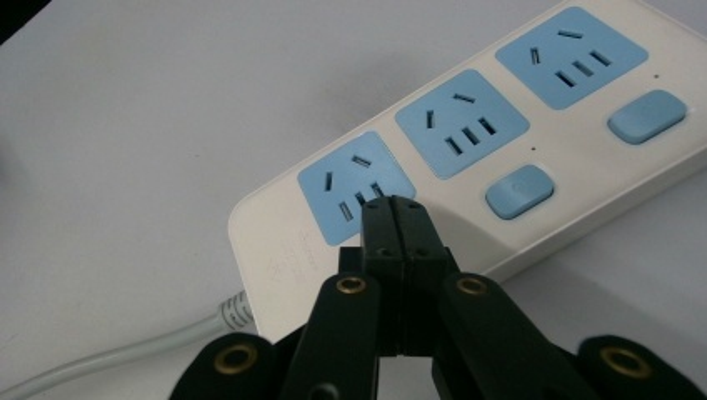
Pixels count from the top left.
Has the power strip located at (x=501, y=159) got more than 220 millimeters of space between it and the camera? Nope
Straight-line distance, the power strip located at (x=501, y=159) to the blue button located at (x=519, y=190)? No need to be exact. ~12 millimeters
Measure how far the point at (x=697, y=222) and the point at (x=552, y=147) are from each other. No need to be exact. ~54 millimeters
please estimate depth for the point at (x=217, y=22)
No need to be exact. ~252 millimeters
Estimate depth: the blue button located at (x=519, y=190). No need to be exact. ~103 millimeters
